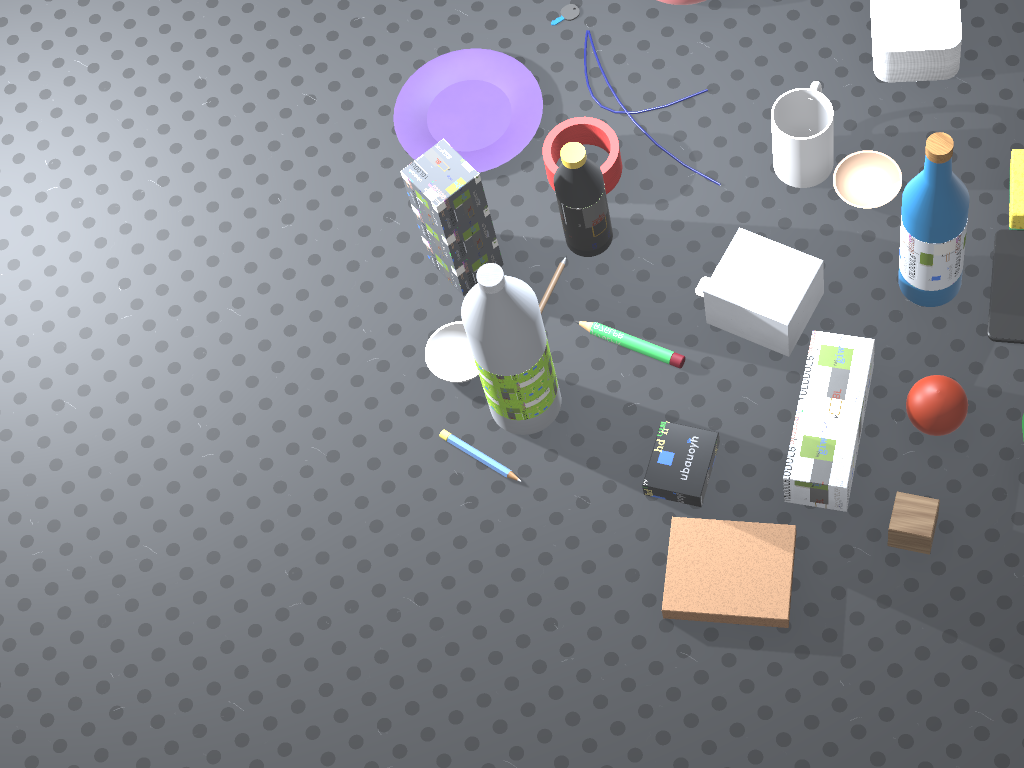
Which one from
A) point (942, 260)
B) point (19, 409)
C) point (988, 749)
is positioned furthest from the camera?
point (19, 409)

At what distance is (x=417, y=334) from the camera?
9.015ft

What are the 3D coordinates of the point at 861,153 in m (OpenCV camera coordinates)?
(0.438, -0.289, 2.762)

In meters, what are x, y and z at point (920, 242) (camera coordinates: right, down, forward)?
(0.472, -0.163, 2.546)

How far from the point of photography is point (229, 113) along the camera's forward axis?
9.650ft

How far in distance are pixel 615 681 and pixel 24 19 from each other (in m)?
1.286

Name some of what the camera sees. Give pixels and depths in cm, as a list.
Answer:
- bottle (933, 228): 251.0 cm
- ball (937, 405): 253.6 cm

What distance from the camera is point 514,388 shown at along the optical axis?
2556 millimetres

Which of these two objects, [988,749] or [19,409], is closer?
[988,749]

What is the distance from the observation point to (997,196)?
8.954ft

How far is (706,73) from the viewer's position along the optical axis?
2.870m

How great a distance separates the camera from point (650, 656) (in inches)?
98.97

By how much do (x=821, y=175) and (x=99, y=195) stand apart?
944 mm

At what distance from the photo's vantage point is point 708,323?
106.26 inches

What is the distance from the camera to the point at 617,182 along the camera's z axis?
2809mm

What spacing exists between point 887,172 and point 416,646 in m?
0.837

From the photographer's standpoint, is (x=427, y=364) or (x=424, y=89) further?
(x=424, y=89)

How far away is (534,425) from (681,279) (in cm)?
27.1
